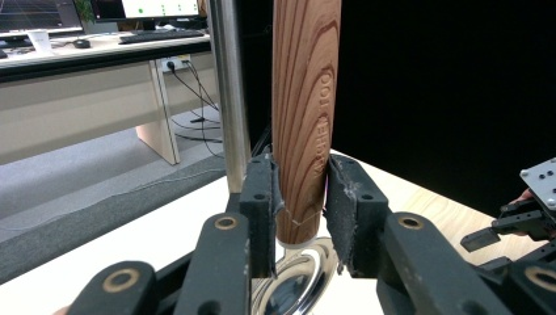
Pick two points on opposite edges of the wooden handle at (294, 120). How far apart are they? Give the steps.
Physical span ~ 2.0 cm
Opposite edges: (273, 120), (332, 122)
Apparent span = sqrt((332 - 273)**2 + (122 - 120)**2) = 59 px
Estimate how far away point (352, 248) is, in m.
0.080
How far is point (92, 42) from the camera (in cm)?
143.1
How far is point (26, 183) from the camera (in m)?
1.642
